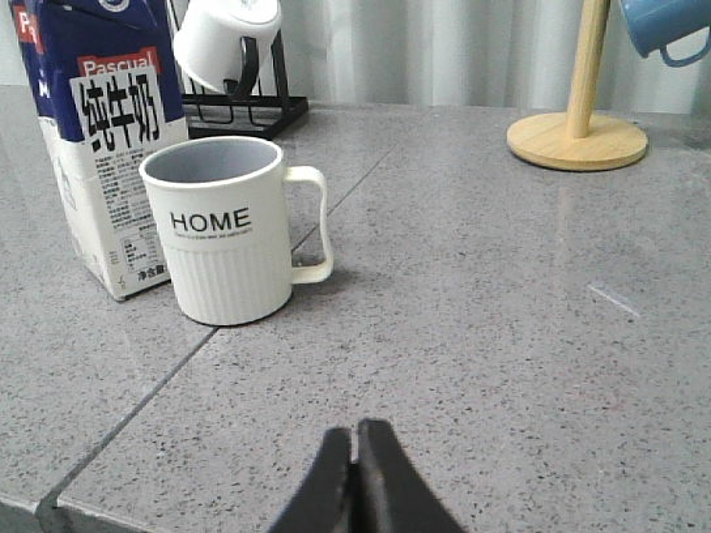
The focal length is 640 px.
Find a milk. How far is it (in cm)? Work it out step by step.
Pixel: (109, 157)
Edges: (50, 153), (187, 129)
Apparent size = sqrt((187 - 50)**2 + (153 - 129)**2) = 139 px
Actual size ~ 8.6 cm
Depth = focal length * actual size / apparent size = 640 * 8.6 / 139 = 39.6 cm
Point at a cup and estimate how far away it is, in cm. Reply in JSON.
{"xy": [222, 229], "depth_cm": 35.2}
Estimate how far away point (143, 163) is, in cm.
36.7
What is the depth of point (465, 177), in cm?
57.7
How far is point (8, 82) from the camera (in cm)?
104.5
